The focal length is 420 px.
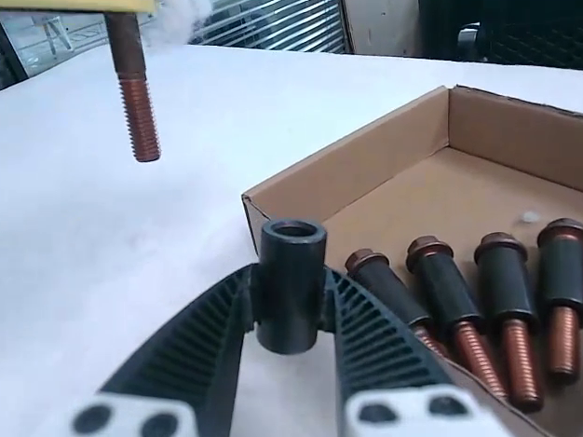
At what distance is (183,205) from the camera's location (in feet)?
0.865

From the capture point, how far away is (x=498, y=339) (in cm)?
16.6

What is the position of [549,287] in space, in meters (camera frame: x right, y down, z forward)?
(0.104, 0.028, 0.167)

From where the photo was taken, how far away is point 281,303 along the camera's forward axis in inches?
4.74

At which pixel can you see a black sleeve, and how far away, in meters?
(291, 283), 0.118 meters

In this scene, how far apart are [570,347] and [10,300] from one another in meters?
0.251

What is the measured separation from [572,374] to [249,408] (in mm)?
115

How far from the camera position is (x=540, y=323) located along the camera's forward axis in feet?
0.538

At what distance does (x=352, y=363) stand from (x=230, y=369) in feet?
0.099

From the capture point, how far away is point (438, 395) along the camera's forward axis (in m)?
0.079

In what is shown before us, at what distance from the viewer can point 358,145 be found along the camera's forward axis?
0.240 meters

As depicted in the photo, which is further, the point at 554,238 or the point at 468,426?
the point at 554,238

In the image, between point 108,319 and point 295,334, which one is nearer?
point 295,334

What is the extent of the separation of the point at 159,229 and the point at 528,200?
0.210 m

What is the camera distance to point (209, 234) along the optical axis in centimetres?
23.9

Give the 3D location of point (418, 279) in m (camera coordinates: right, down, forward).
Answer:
(0.059, 0.028, 0.193)

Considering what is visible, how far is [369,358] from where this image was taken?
0.090 meters

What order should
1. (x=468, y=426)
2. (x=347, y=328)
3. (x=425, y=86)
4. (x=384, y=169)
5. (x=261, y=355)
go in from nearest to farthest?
(x=468, y=426)
(x=347, y=328)
(x=261, y=355)
(x=384, y=169)
(x=425, y=86)
